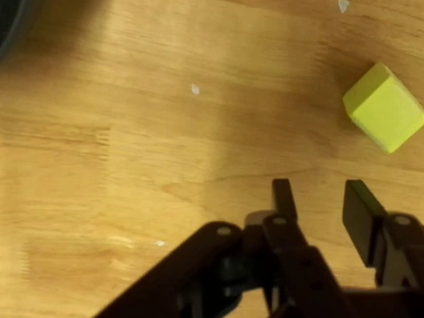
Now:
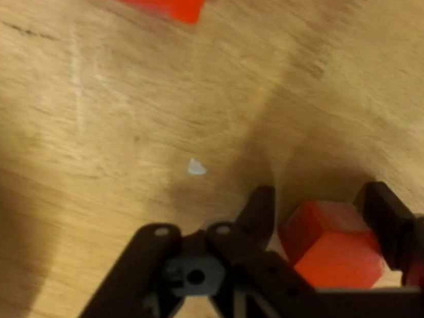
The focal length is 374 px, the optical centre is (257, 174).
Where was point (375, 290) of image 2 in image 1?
on the gripper
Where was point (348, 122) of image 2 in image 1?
out of view
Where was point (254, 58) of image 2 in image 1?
out of view
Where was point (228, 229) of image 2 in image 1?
on the gripper
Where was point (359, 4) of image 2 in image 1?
out of view
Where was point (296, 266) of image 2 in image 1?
on the gripper
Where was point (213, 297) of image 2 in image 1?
on the gripper
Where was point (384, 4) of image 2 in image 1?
out of view
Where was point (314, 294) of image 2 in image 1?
on the gripper
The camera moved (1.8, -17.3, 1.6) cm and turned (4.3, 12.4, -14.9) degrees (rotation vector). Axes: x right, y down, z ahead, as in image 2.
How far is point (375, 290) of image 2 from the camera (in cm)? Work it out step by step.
Same point in image 1: it moves with the camera, so can't triangulate
Depth by eye ≈ 9.6 cm
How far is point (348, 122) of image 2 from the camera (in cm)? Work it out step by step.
Same point in image 1: out of view, so can't triangulate
Depth by eye ≈ 15.4 cm
